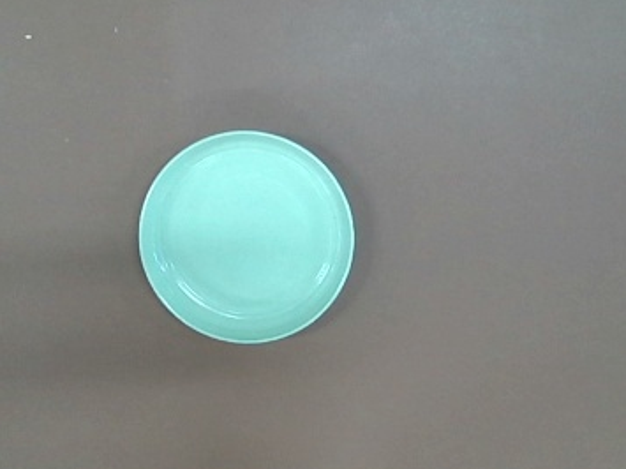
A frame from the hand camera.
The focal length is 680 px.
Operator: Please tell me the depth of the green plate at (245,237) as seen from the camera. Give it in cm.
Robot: 65 cm
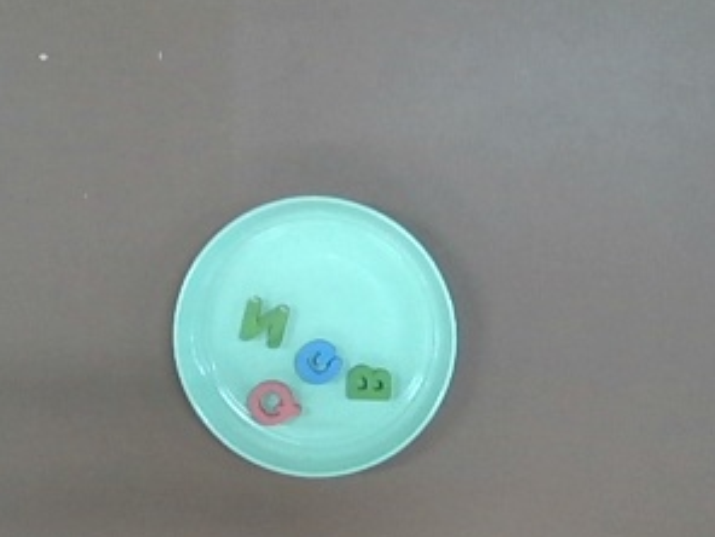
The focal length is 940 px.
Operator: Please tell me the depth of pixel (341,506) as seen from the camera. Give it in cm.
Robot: 69 cm
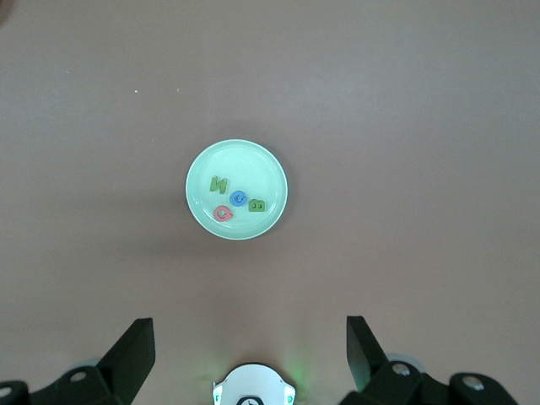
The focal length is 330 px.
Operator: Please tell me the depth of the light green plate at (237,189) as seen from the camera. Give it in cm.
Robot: 66 cm
